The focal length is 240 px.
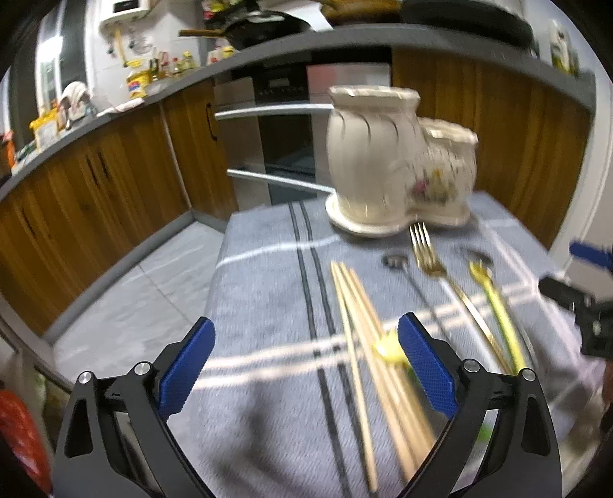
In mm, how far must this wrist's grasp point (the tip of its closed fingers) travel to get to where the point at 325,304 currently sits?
63

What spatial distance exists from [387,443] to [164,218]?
1330 mm

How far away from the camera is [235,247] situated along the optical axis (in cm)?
25.5

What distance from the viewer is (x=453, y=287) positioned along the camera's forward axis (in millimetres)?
190

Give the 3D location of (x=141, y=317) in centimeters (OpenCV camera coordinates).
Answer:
(-68.7, 26.9, 78.0)

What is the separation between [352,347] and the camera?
0.159m

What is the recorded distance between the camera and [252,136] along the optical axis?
0.660 metres

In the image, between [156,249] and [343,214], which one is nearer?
[343,214]

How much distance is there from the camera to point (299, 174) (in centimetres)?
65.5

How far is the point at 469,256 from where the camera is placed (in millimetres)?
217

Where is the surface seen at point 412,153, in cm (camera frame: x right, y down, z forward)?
(9.2, -8.6, 17.8)

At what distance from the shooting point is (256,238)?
265 mm

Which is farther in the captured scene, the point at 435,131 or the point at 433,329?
the point at 435,131

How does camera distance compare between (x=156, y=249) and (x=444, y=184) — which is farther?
(x=156, y=249)

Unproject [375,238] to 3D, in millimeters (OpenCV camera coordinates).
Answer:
(75, -16, 251)

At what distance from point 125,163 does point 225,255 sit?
1.022m

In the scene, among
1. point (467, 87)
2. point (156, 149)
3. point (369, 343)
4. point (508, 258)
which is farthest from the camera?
point (156, 149)

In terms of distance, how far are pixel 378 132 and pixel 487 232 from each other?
0.209m

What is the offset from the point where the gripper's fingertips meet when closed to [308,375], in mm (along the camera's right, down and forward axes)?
(1, 48, 14)

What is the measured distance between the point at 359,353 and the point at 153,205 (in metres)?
1.237

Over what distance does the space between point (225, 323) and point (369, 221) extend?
0.546ft

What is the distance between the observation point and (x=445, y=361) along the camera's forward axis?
2.78 inches

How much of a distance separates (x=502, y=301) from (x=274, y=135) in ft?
2.132

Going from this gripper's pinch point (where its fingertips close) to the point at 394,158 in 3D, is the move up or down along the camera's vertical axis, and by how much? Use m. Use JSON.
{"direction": "up", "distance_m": 0.114}

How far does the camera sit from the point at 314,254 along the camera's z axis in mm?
238

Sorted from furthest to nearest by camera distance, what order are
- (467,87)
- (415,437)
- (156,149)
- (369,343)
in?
1. (156,149)
2. (467,87)
3. (369,343)
4. (415,437)

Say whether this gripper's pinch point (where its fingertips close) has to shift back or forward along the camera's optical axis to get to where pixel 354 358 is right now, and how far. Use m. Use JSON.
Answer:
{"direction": "forward", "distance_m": 0.022}
